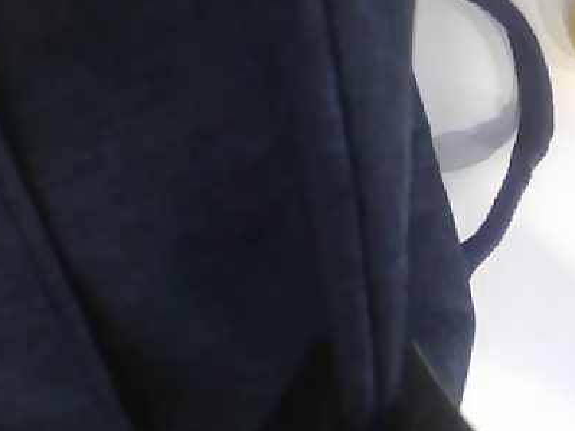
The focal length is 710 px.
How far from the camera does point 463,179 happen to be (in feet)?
1.02

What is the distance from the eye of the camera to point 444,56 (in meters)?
0.30

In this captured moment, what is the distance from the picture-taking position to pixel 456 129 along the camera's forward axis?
30.7 cm

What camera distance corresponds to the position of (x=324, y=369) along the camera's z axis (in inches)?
4.09

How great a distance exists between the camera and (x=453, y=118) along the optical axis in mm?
306

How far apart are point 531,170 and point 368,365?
8.80 inches

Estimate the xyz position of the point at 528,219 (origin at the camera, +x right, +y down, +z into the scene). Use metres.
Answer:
(0.111, 0.002, 0.320)

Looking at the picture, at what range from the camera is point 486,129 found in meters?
0.31

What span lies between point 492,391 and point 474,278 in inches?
2.14

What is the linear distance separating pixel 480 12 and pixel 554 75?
47 mm

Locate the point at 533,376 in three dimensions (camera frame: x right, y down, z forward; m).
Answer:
(0.117, 0.077, 0.330)

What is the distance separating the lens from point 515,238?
1.049 ft

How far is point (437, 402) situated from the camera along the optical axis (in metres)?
0.09

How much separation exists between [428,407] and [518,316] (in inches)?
9.84

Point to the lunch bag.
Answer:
[163, 198]
